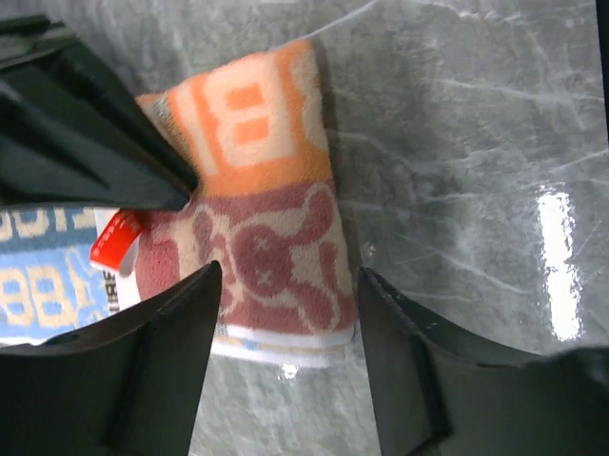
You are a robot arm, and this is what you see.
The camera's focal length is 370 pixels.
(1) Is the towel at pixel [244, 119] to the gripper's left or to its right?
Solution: Left.
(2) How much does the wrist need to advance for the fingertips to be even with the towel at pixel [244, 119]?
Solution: 5.3 centimeters.
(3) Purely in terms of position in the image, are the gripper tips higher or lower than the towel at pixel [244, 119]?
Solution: Lower.
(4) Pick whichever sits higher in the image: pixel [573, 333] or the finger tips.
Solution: The finger tips.
